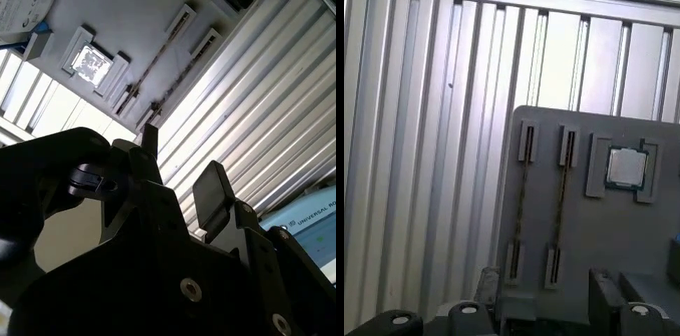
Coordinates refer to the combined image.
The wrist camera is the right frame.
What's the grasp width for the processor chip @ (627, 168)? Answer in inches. 1.3 inches
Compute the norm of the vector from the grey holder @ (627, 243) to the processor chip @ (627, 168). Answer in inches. 2.8 inches
